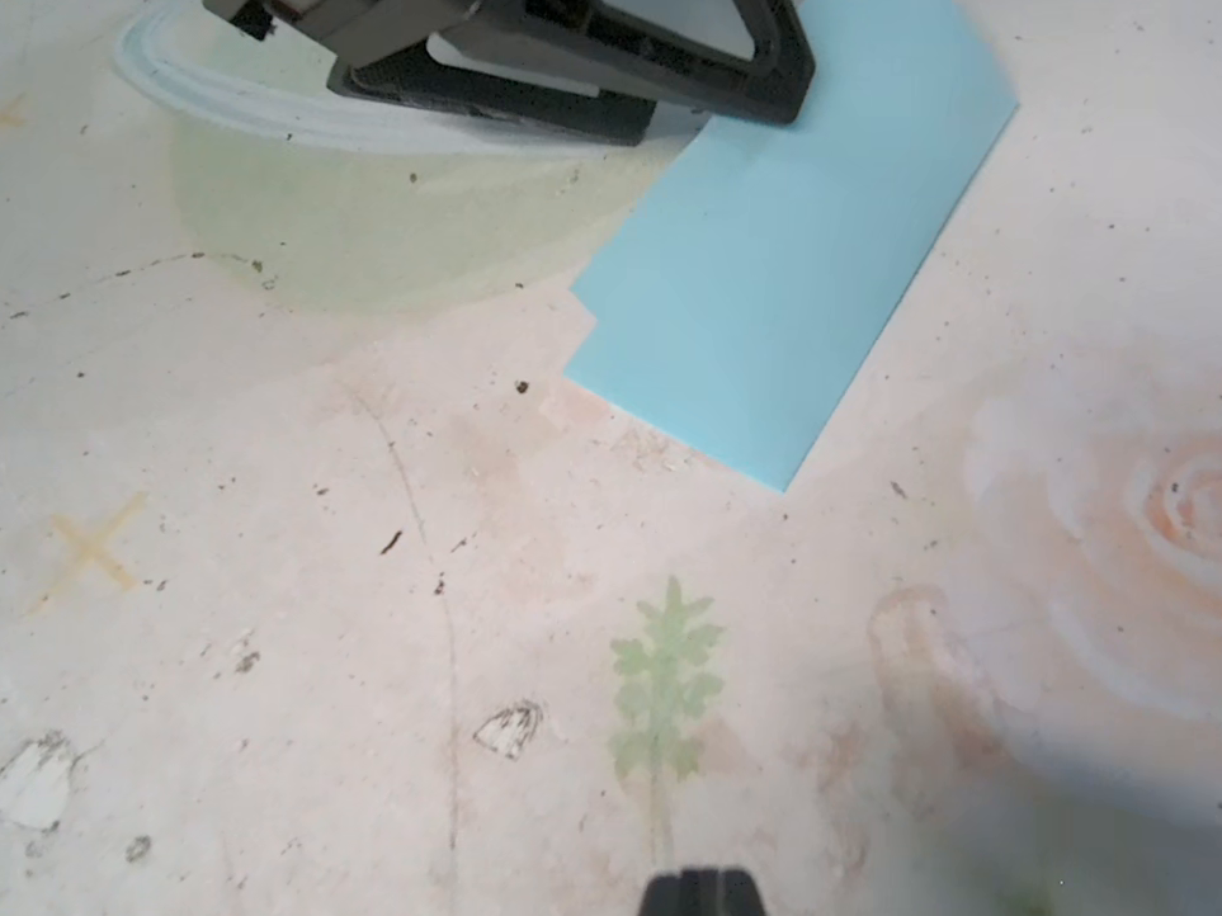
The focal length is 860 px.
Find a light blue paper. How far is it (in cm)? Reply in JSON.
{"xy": [748, 282], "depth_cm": 19.4}
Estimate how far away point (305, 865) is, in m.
0.159
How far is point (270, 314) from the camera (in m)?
0.230
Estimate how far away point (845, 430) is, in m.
0.186
